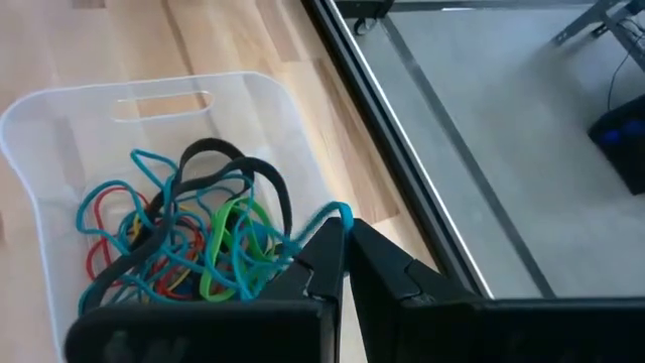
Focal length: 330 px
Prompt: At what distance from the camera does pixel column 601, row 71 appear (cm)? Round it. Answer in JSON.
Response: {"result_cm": 244}

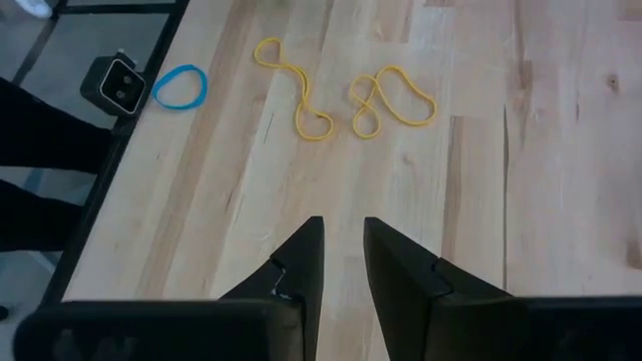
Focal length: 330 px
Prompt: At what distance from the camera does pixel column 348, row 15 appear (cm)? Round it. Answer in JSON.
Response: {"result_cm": 35}

